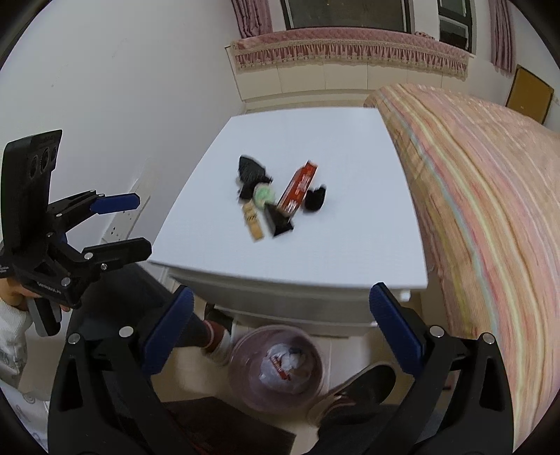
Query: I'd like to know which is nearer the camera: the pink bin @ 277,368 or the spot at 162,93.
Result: pink bin @ 277,368
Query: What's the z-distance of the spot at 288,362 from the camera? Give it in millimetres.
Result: 537
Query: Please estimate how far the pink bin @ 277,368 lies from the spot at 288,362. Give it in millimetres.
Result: 39
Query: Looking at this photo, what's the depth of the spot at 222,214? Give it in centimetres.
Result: 28.0
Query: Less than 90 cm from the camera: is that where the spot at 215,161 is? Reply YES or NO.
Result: YES
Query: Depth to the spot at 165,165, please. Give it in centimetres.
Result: 78.1
